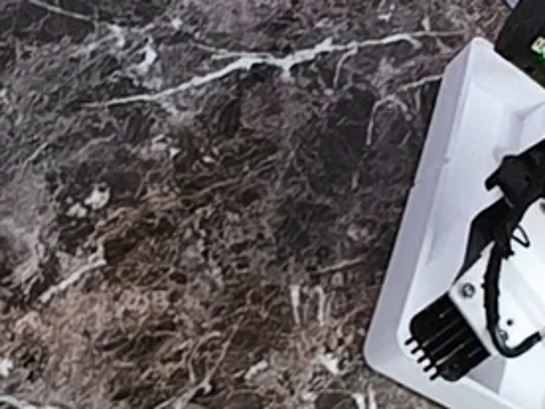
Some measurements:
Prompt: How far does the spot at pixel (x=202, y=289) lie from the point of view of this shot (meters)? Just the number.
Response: 0.376

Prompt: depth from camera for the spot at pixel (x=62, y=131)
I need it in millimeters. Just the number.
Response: 382

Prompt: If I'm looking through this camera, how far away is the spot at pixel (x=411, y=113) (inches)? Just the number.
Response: 19.6

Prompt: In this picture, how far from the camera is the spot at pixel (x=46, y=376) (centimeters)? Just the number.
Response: 32.3

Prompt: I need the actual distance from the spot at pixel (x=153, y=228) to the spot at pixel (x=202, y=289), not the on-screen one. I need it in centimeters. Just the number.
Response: 4.5

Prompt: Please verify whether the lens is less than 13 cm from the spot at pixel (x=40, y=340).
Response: no

